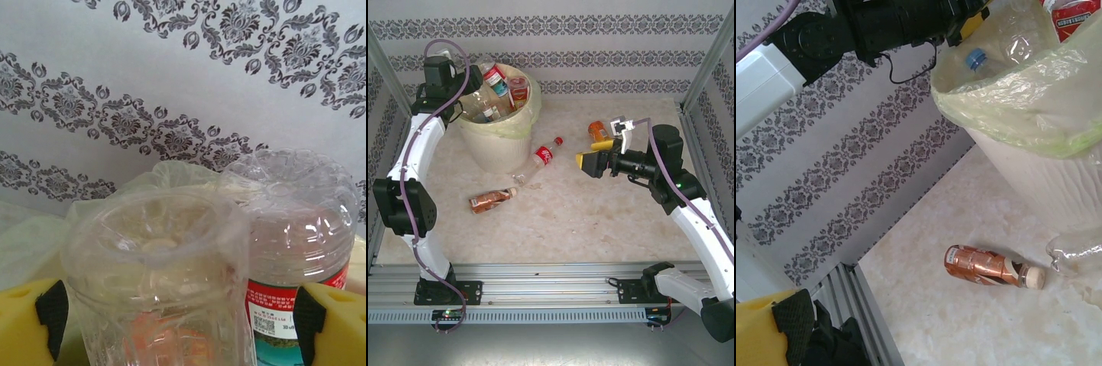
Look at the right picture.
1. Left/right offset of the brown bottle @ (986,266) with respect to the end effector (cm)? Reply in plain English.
With respect to the gripper tips, the lateral displacement of the brown bottle @ (986,266) is 4.2 centimetres right.
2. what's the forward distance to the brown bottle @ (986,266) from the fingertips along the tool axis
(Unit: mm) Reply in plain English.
Moving straight along its axis, the tool tip reaches the level of the brown bottle @ (986,266) after 308 millimetres.
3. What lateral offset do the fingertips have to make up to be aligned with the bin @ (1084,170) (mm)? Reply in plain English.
The side offset from the fingertips to the bin @ (1084,170) works out to 149 millimetres right.
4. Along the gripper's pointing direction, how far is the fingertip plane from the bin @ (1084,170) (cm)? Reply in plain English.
In the gripper's forward direction, the gap from the tips to the bin @ (1084,170) measures 26.8 centimetres.
